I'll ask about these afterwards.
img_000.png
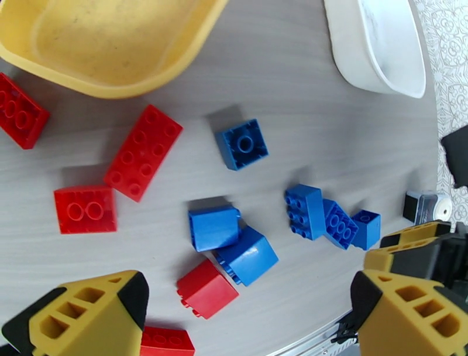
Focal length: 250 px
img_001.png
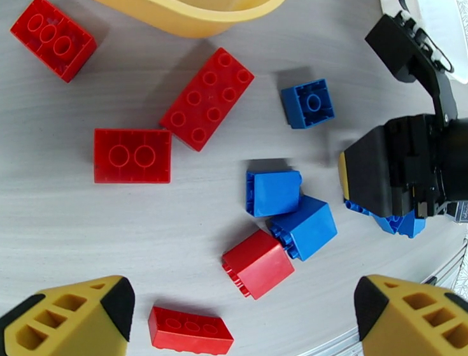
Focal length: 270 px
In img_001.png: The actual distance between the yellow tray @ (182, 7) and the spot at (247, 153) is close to 11.8 centimetres.
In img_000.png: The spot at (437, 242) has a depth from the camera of 11.6 centimetres.
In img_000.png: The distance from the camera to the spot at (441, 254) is 11.5 centimetres.
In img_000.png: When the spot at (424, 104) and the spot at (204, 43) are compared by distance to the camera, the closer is the spot at (204, 43).
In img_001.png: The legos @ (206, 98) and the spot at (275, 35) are 8.8 centimetres apart.
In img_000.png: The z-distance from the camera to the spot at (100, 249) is 16.7 centimetres.
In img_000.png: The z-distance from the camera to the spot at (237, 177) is 21.6 centimetres.
